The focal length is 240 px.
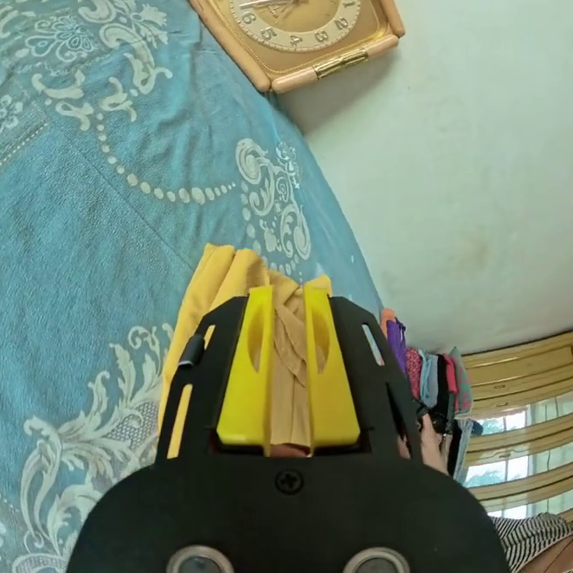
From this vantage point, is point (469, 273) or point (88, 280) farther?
point (469, 273)

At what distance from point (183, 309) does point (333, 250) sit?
52.4 centimetres

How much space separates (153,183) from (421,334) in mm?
1754

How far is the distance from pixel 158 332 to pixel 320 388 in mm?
180

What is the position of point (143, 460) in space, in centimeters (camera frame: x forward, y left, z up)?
(14.8, 12.1, -14.4)

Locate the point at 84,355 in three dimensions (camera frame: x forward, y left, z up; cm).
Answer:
(13.7, 14.9, -4.9)

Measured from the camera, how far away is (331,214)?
72.4 centimetres

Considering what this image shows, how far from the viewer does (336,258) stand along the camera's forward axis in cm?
68.2

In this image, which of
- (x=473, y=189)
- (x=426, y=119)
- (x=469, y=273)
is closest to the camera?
(x=426, y=119)

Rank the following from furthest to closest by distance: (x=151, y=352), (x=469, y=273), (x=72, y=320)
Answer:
(x=469, y=273)
(x=151, y=352)
(x=72, y=320)

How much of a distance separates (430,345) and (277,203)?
175.8cm

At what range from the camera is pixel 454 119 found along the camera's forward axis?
1.692 feet

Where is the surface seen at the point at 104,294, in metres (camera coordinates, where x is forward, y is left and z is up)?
(0.161, 0.146, -0.005)

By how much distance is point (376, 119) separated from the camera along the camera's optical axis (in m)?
0.59

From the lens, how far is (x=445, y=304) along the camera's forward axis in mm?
1224

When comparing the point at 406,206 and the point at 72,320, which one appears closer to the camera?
the point at 72,320

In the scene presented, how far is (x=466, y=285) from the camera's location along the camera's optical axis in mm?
1067

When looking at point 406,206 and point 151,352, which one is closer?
point 151,352

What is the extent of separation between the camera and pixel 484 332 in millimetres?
1411

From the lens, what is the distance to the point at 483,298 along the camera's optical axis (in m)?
1.12

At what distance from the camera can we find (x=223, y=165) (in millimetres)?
325

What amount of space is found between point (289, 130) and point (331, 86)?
18.6 centimetres

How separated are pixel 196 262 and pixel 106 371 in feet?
0.47
